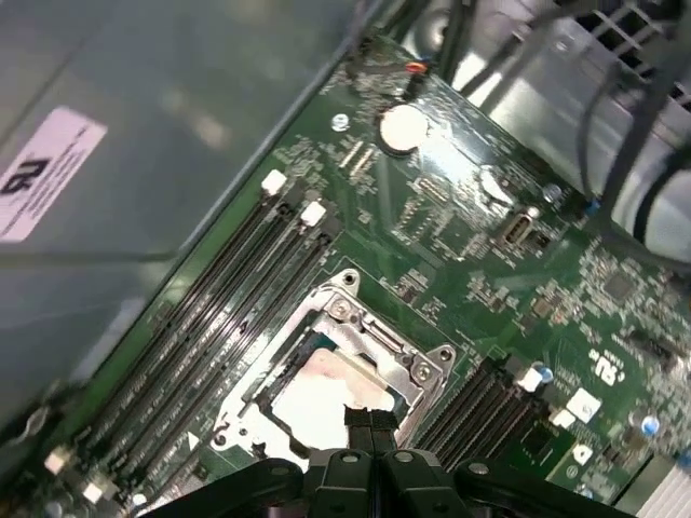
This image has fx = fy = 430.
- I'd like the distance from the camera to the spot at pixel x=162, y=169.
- 12.3 cm
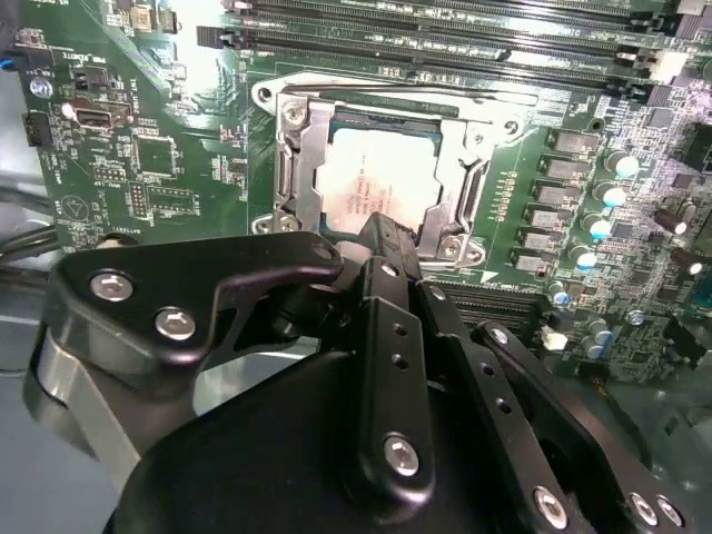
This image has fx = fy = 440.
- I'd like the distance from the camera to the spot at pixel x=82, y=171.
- 18.8 cm
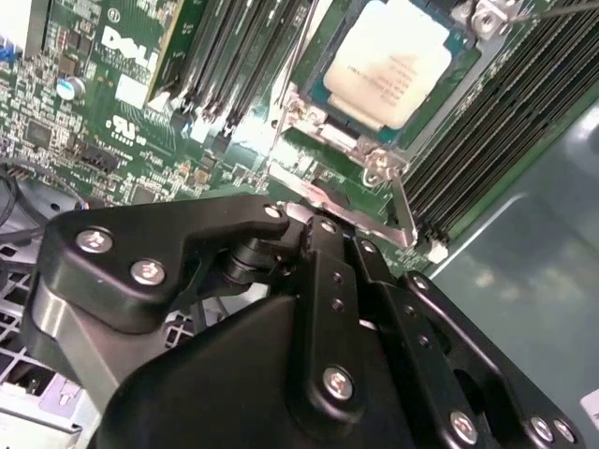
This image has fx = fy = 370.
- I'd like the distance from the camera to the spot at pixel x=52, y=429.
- 19.1 cm
